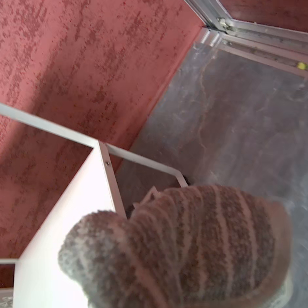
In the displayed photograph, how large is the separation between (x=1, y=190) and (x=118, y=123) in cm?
28.7

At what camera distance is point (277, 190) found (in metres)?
0.279

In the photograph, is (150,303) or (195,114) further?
(195,114)

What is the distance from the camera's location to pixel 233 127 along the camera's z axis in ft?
1.134

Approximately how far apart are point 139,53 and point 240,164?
0.287 m

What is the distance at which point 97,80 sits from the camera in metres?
0.441

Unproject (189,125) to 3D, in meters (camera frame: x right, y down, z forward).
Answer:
(0.064, -0.048, 0.411)

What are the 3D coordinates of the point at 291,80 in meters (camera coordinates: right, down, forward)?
(0.180, -0.091, 0.304)

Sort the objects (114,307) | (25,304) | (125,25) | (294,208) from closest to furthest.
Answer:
(114,307), (294,208), (25,304), (125,25)

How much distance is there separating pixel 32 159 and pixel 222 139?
382 millimetres

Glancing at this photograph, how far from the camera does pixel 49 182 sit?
0.506m

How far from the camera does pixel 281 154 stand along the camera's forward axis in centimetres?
28.8

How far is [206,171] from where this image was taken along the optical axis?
35.9 cm

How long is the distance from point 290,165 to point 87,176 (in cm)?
24.9

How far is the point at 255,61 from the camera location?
0.350 m

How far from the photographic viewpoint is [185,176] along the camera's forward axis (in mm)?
387

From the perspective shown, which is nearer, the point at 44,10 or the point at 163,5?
the point at 44,10

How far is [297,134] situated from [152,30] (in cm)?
31.7

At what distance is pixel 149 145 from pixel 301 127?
0.906 ft

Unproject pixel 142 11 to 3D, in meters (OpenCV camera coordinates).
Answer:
(-0.022, -0.248, 0.416)

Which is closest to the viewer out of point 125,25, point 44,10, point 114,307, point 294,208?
point 114,307

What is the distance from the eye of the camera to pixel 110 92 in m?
0.465

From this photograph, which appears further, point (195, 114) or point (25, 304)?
point (195, 114)
